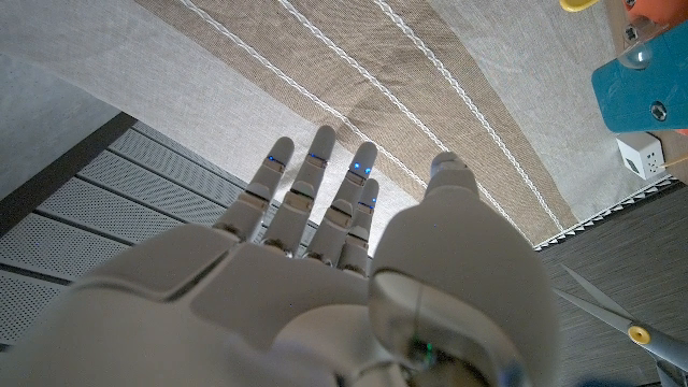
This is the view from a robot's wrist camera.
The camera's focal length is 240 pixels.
(1) Seen from the camera, which is farther off, the spot at pixel x=81, y=182 or the spot at pixel x=392, y=141?
Solution: That's the spot at pixel x=81, y=182.
(2) which one is more distant the spot at pixel x=455, y=39 or the spot at pixel x=575, y=111
Solution: The spot at pixel x=575, y=111 lies farther out.
(3) Tell me the distance from the viewpoint to the spot at pixel x=386, y=51. Give it in mm.
Solution: 502 millimeters.
(4) depth of the spot at pixel x=162, y=44
Give it in mm.
Solution: I'd estimate 481 millimeters.
(5) Give the depth of the spot at pixel x=272, y=23 relative to the camera. Give it in mm.
Solution: I'd say 465 millimeters.
(6) Not the pixel distance, the real one: how far is the spot at pixel x=162, y=44 from the spot at pixel x=455, y=39? Give it in mm.
Solution: Around 593 millimeters.
